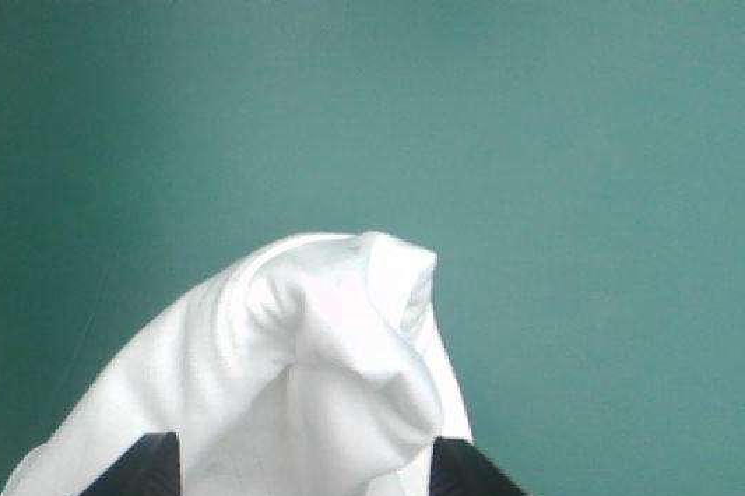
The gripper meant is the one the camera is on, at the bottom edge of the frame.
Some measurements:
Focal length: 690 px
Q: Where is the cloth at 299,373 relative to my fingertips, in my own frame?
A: 1 millimeter left, 8 millimeters up, 27 millimeters forward
